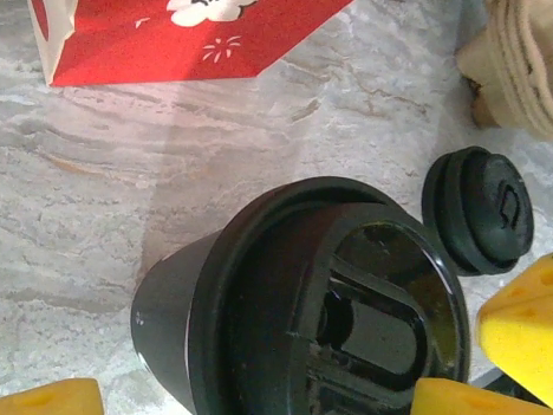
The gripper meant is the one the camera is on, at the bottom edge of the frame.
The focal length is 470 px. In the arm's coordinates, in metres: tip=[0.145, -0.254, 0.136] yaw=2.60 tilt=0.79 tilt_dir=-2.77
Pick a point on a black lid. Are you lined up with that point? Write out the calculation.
Black lid: at (476, 202)
Where the gripper would land if lowered vertically: (224, 393)
Gap right in the picture ≈ 0.215 m
Gap up in the picture ≈ 0.081 m
Picture right, in the arm's axes = (cos(yaw), sin(yaw)) = (cos(2.60), sin(2.60)) = (-0.857, 0.516)
Picture up, in the arm's axes = (-sin(yaw), cos(yaw)) = (-0.516, -0.857)
Move = gap right × picture right + gap up × picture up = 0.215 × (-0.857, 0.516) + 0.081 × (-0.516, -0.857) = (-0.226, 0.042) m
Goal = tip + move = (0.145, -0.254) + (-0.226, 0.042) = (-0.081, -0.212) m
Distance to move = √((-0.226)² + 0.042²) = 0.230 m
Lined up (within 0.02 m)? 0.230 ≥ 0.02, so no
